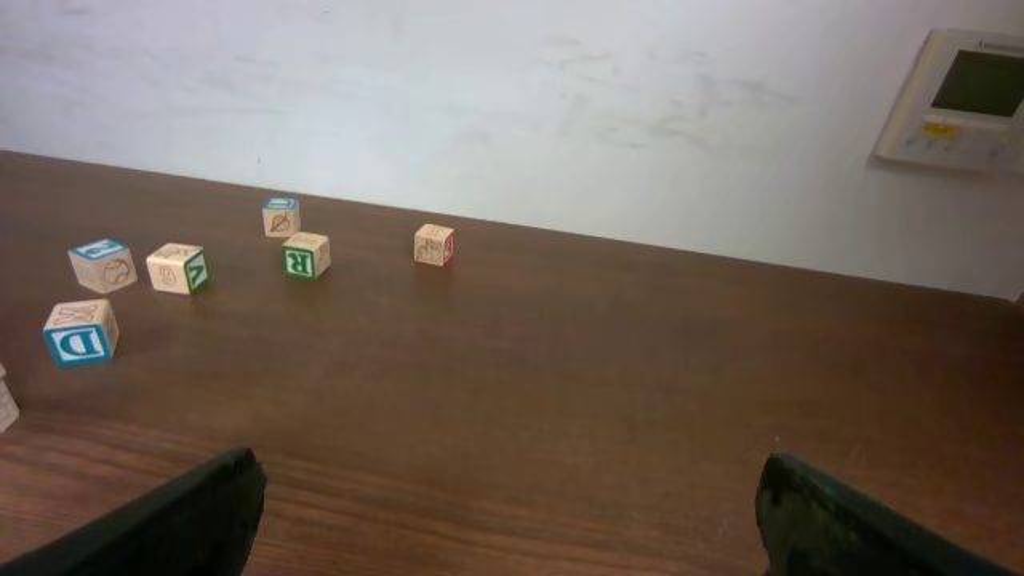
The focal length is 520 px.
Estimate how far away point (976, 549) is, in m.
0.300
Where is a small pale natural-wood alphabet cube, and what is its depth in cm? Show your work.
Location: (101, 258)
Opposite edges: (95, 241), (111, 290)
Size in pixels = sqrt((111 - 95)^2 + (290 - 241)^2) = 52 px
Actual size: about 4.2 cm
Depth = focal length * actual size / size in pixels = 520 * 4.2 / 52 = 42.0 cm
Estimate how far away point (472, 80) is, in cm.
55.4
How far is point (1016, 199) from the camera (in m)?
0.564
